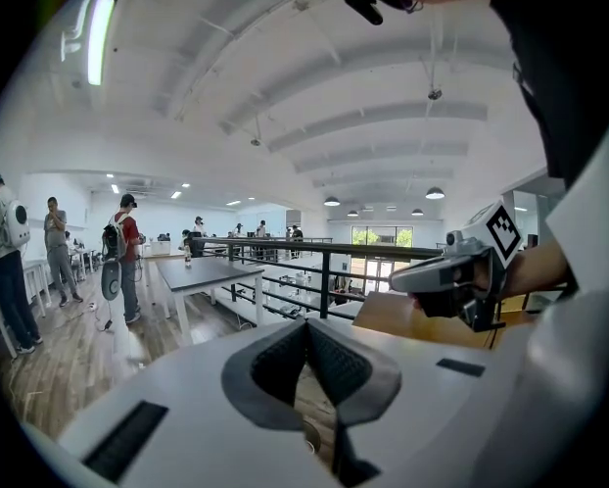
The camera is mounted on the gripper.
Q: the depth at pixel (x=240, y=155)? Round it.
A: Roughly 3.6 metres
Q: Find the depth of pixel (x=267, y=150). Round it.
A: Roughly 4.4 metres
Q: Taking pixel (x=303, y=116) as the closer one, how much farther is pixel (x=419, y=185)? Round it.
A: Roughly 2.0 metres
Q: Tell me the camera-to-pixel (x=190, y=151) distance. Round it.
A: Roughly 2.5 metres
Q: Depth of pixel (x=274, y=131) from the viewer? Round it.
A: Roughly 3.5 metres
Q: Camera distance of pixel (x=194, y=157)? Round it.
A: Roughly 2.6 metres
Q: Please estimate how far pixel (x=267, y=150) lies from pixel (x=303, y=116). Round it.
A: Roughly 1.8 metres
